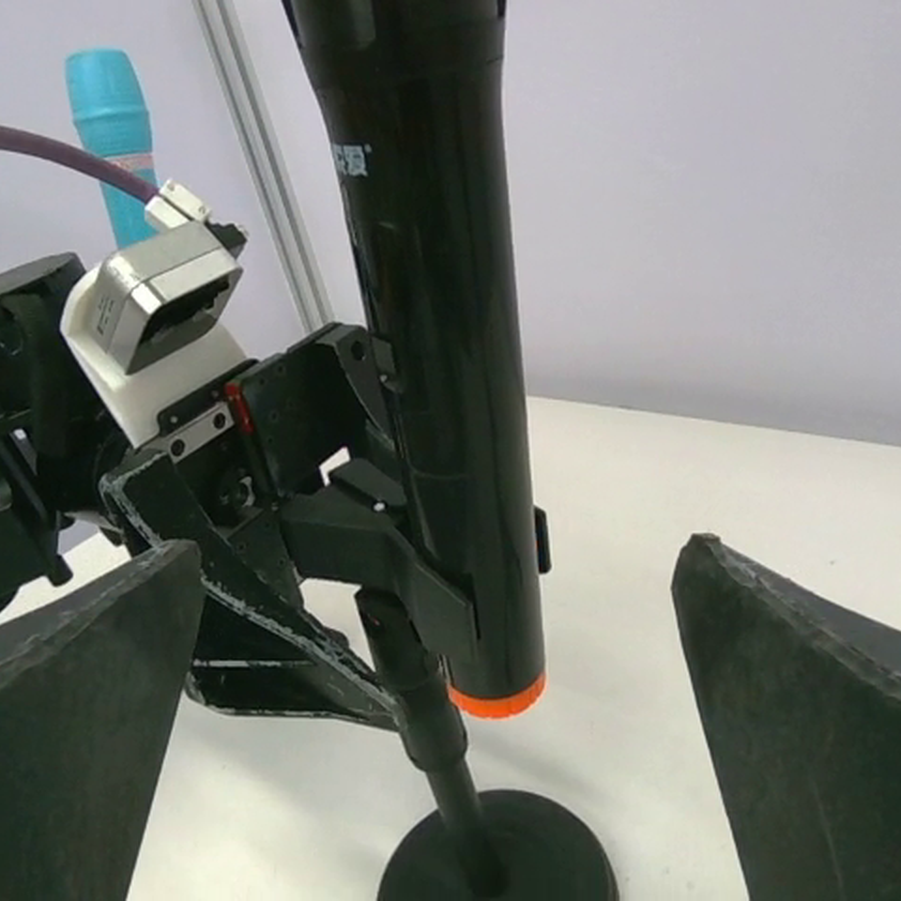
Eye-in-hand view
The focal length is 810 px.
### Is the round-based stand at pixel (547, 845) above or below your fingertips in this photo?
below

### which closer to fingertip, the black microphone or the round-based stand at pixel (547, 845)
black microphone

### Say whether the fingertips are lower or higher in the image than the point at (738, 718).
higher

